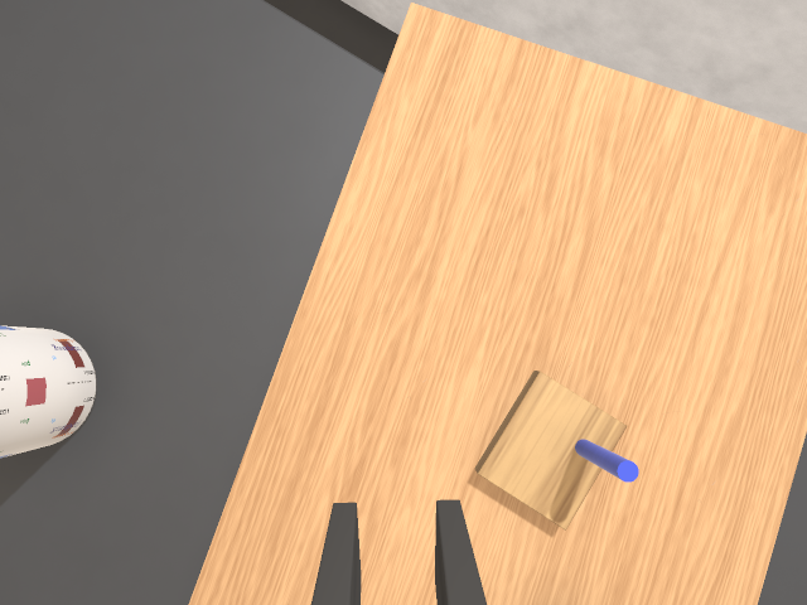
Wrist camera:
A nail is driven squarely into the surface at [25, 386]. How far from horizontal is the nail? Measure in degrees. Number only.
0

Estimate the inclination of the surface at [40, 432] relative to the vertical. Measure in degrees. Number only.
0

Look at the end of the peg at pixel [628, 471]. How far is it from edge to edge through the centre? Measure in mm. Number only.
10

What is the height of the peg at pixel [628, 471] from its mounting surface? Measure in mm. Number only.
67

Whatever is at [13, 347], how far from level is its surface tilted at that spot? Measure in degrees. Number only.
90

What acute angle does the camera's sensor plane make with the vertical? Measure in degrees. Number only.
85

